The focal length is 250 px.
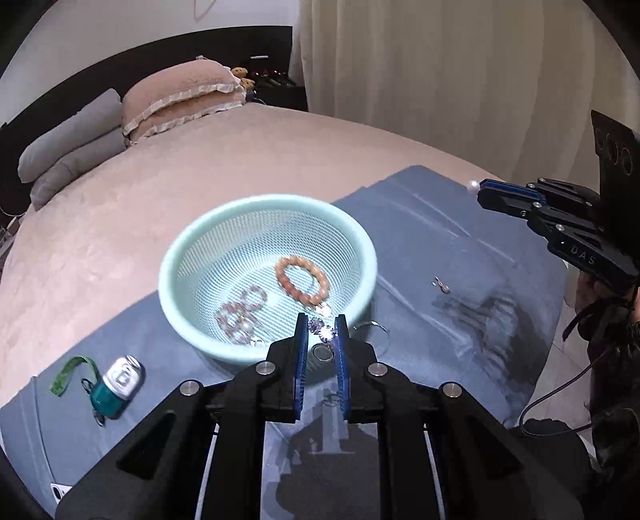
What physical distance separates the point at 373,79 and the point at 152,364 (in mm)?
1475

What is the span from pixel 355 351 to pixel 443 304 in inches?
8.92

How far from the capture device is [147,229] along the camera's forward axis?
1.172ft

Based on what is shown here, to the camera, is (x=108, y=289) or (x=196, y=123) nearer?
(x=108, y=289)

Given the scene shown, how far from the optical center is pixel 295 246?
314mm

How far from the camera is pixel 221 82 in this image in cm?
95.2

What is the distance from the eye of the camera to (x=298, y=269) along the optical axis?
0.997 feet

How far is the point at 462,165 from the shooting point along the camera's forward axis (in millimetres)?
579

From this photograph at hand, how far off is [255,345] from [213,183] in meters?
0.372

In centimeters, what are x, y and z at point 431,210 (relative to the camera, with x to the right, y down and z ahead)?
(19.9, -8.6, 39.3)

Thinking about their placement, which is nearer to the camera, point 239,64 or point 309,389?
point 309,389

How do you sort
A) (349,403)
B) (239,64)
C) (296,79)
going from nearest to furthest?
1. (349,403)
2. (239,64)
3. (296,79)

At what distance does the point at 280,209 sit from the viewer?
0.961 ft

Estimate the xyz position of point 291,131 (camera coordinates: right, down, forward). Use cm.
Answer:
(-8.4, -40.8, 70.2)

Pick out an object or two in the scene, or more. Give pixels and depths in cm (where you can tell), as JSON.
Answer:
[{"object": "pink bead bracelet", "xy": [240, 310]}, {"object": "mint green basket", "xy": [192, 248], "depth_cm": 23.7}, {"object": "orange bead bracelet", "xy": [302, 280]}, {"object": "silver hoop", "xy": [374, 332]}, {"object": "green strap", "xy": [61, 382]}, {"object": "small pendant", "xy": [441, 285], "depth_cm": 28.8}]

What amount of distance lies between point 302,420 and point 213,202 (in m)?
0.377

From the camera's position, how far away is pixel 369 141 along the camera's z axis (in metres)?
0.646

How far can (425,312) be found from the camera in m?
0.264
